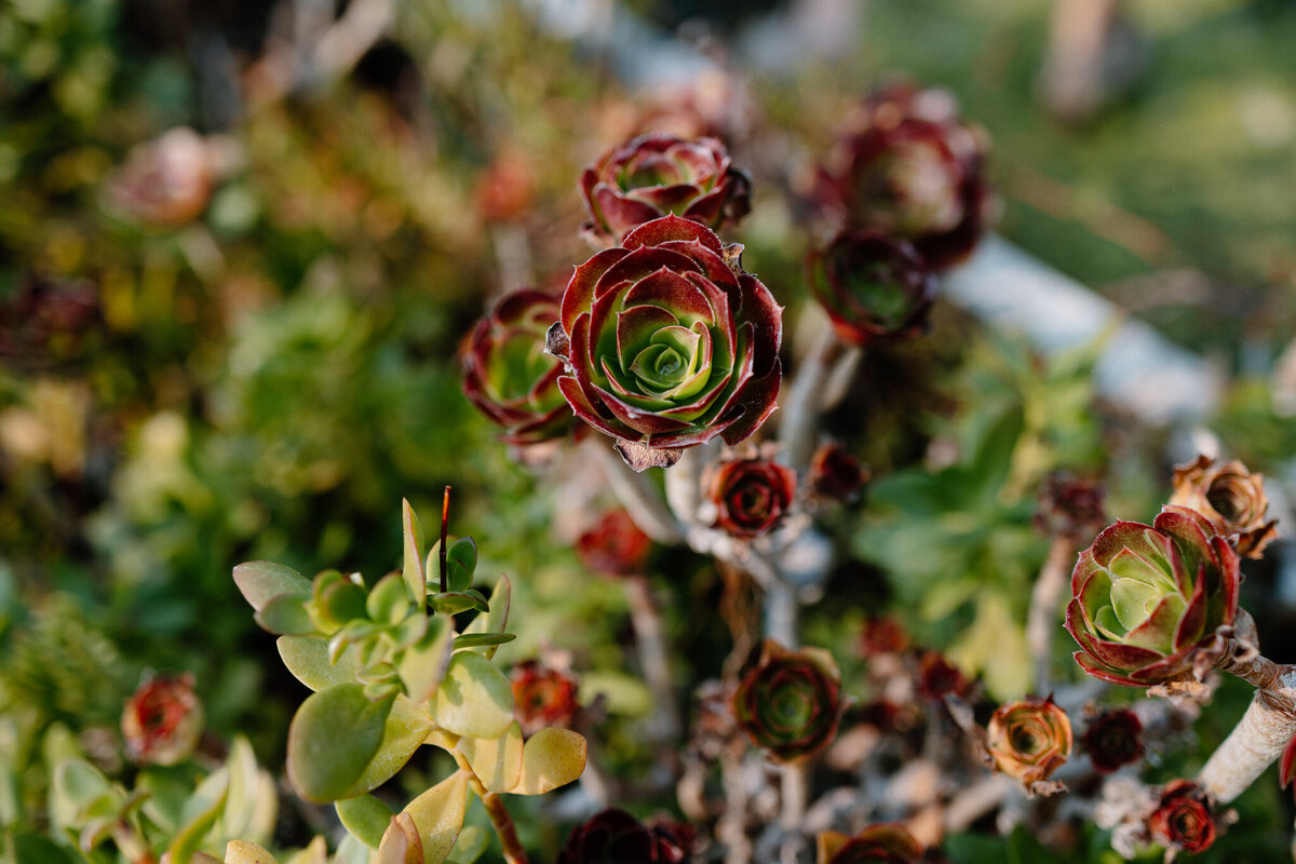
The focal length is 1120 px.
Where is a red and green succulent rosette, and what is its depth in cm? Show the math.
Position in the image: (669, 343)
Opposite edges: (648, 225), (679, 455)
Apparent size = sqrt((679 - 648)**2 + (455 - 225)**2) = 232 px
True size ~ 7.4 cm
Distance from the camera = focal length * true size / apparent size = 1120 * 7.4 / 232 = 35.7 cm
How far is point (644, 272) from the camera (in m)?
0.362
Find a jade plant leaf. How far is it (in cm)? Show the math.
Position in the image: (335, 740)
Opposite edges: (302, 797), (363, 686)
Apparent size = sqrt((363 - 302)**2 + (797 - 686)**2) = 127 px
True size ~ 3.9 cm
Distance from the camera = focal length * true size / apparent size = 1120 * 3.9 / 127 = 34.4 cm
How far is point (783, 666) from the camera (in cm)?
46.0
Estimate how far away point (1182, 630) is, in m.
0.339
